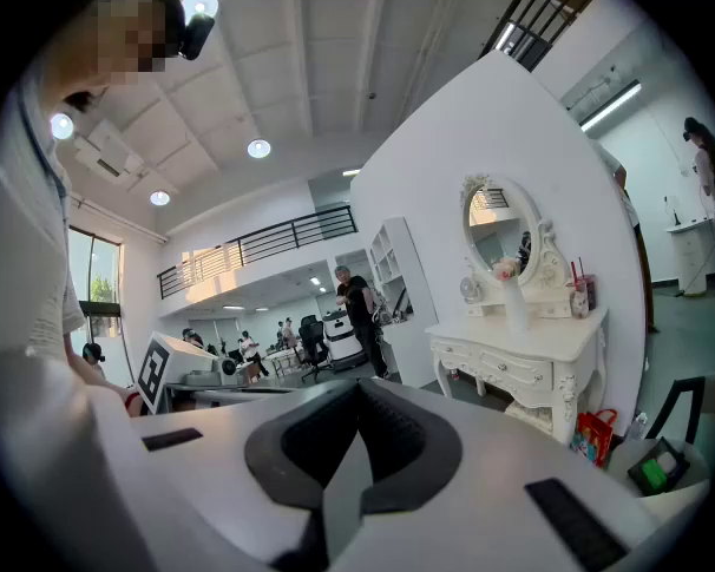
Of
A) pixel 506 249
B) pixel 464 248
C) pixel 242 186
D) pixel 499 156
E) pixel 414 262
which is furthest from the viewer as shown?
pixel 242 186

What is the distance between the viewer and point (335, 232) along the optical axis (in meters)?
4.39

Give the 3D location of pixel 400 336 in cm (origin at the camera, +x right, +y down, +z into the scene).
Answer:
(45.8, 53.8, 181.6)

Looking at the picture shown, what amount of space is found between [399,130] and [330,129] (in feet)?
14.02

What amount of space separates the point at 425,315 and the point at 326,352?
1961mm

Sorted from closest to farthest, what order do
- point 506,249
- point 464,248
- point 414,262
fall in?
point 506,249 < point 464,248 < point 414,262

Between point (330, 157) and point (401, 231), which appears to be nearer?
point (401, 231)

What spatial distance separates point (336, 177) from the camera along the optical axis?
483.6 cm

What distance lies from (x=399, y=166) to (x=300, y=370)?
389.5 centimetres

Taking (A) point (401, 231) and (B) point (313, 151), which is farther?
(B) point (313, 151)

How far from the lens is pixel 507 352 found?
52.1 cm

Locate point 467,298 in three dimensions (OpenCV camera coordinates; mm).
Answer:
(778, 88, 1136)

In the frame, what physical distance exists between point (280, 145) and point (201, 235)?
11.302ft

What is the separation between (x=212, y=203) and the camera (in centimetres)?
405.0

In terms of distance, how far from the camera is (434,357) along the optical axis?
1.19m

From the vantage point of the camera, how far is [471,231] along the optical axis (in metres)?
1.09

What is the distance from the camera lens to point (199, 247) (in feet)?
13.48

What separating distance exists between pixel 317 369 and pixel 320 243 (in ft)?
9.37

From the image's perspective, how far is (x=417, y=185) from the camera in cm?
148.1

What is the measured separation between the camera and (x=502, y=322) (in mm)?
778

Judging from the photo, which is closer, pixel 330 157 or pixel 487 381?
pixel 487 381

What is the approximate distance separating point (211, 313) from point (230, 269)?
1.93 metres

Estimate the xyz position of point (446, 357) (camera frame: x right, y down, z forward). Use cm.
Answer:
(56.4, 45.3, 100.7)
